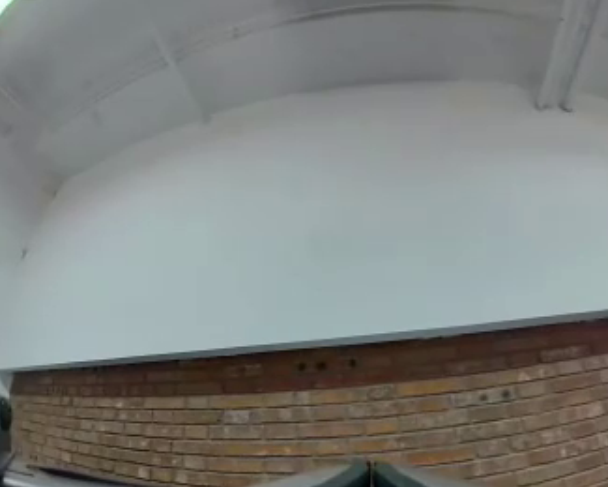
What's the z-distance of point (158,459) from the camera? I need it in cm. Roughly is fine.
Approx. 94 cm.
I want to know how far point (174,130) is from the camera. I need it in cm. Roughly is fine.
Approx. 231 cm.
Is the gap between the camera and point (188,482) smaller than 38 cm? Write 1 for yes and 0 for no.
0
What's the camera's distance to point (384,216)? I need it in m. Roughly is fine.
Approx. 1.15 m.
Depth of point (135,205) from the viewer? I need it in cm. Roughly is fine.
Approx. 180 cm.
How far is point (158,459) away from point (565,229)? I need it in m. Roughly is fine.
Approx. 1.99 m.
